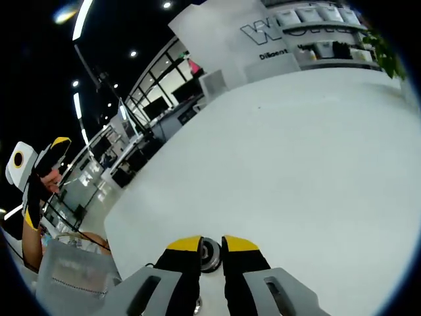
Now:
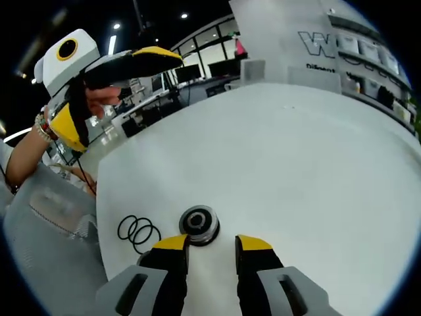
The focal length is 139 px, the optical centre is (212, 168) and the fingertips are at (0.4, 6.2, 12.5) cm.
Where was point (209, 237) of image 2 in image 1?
[216, 264]
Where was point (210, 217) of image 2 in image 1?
[212, 247]
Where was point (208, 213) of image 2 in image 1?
[209, 243]
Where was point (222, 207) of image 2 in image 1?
[225, 225]
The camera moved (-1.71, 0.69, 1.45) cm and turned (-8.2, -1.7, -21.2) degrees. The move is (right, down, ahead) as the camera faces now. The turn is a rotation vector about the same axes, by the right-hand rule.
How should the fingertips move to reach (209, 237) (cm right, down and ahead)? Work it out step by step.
Same point in image 1: (216, 264)
Lens distortion: too large to triangulate
Depth ≈ 12.5 cm
Right of the camera ≈ -0.3 cm
Down from the camera ≈ 6.9 cm
Offset = (right, down, depth) - fingertips = (-0.3, 6.9, 12.5) - (0.4, 6.2, 12.5) = (-0.7, 0.7, 0.0) cm
Between the fingers? yes
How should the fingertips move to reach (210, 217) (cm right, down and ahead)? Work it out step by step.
Same point in image 1: (212, 247)
Lens distortion: too large to triangulate
Depth ≈ 13.2 cm
Right of the camera ≈ -0.1 cm
Down from the camera ≈ 4.9 cm
Offset = (right, down, depth) - fingertips = (-0.1, 4.9, 13.2) - (0.4, 6.2, 12.5) = (-0.5, -1.3, 0.7) cm
Between the fingers? maybe
